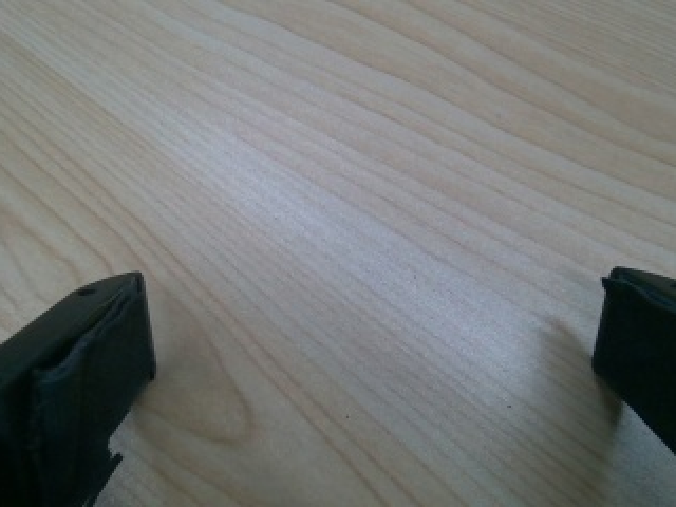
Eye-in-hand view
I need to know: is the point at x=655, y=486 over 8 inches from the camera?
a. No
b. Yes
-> a. No
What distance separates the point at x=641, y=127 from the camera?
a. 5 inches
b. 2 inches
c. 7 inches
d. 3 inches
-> a. 5 inches
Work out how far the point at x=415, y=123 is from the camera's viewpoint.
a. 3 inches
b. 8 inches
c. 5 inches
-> c. 5 inches
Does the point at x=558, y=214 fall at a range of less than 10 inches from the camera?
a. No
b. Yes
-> b. Yes
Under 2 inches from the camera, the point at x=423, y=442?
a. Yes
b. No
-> b. No
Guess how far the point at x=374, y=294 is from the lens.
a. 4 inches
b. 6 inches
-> a. 4 inches
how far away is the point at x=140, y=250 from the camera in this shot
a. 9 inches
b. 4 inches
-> b. 4 inches
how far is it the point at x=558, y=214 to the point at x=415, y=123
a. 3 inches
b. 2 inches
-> b. 2 inches
